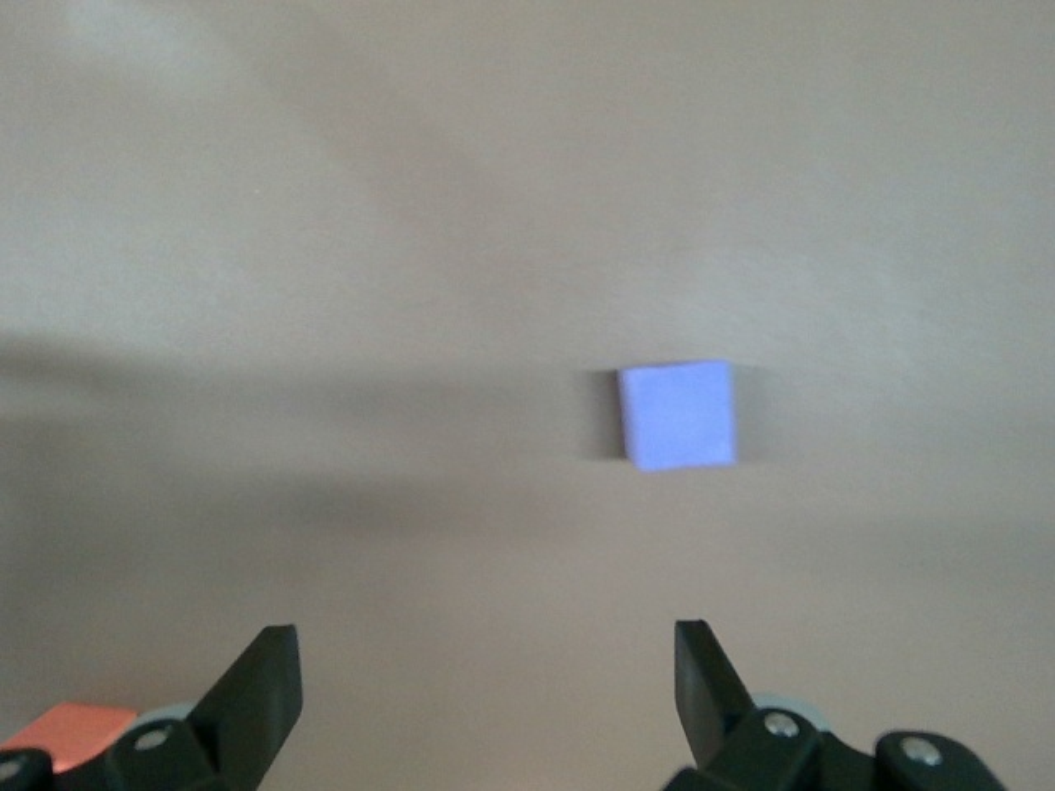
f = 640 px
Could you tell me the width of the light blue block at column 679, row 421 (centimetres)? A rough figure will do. 6 cm
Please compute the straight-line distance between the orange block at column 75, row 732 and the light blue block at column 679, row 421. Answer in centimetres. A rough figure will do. 47 cm
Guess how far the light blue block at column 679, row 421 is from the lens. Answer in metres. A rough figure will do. 0.38 m
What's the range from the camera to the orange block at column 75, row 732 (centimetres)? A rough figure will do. 44 cm
